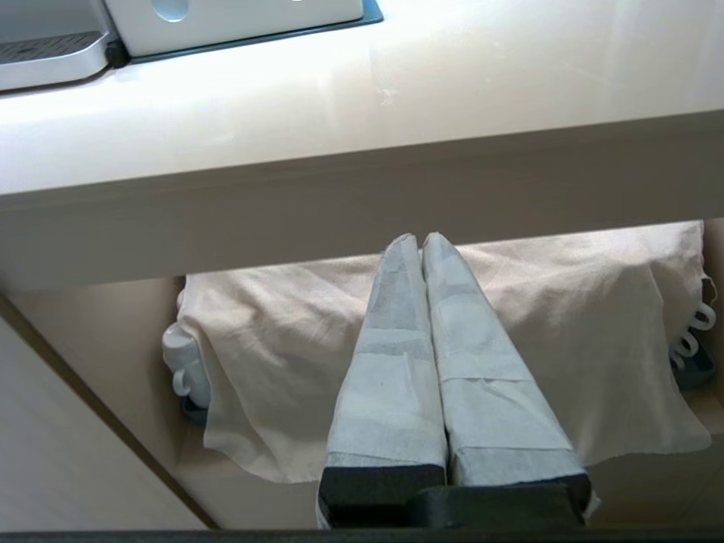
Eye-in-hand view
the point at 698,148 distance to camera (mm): 353
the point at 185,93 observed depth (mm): 490
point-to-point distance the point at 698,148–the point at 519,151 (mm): 133
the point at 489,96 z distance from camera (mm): 393
